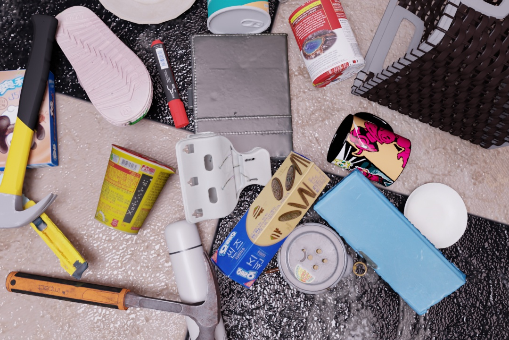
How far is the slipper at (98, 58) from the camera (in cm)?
67.2
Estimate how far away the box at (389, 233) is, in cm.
66.1
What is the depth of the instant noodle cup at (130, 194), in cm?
64.0
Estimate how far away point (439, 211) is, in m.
0.68
